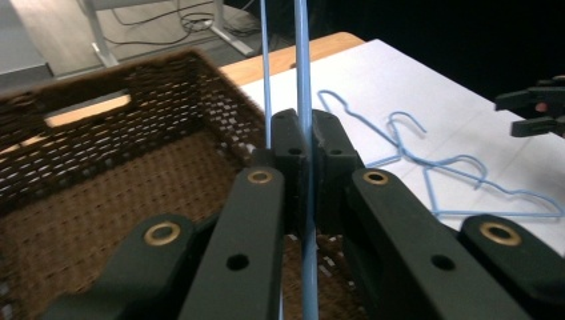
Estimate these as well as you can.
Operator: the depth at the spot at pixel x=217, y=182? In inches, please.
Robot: approximately 14.2 inches
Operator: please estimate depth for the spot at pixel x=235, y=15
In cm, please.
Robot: approximately 218.6 centimetres
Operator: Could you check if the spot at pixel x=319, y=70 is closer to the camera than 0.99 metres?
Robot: yep
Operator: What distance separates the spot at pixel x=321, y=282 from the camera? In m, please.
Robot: approximately 0.297 metres
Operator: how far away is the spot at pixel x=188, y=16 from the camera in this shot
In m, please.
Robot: approximately 2.118 metres
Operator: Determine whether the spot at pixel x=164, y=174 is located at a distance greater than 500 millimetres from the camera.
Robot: nope
